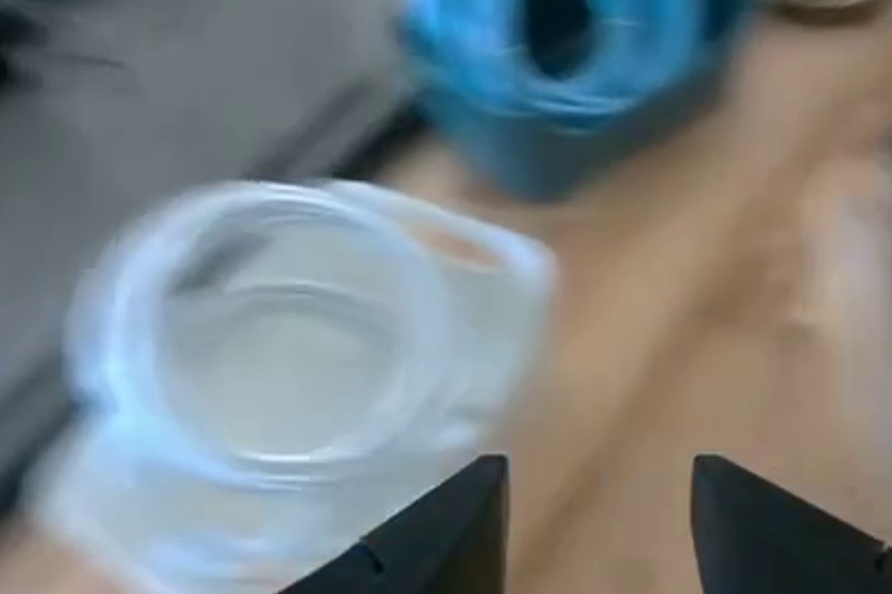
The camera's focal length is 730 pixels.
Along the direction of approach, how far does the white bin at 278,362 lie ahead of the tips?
In the pointing direction, the distance still to close between the jaws and the white bin at 278,362 is 0.215 m.
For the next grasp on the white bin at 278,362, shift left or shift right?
Measured against the claw, the white bin at 278,362 lies left.
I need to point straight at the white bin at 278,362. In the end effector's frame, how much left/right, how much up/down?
In the gripper's frame, pointing the fingers straight at the white bin at 278,362 calls for a shift of 0.120 m left and 0.061 m down.
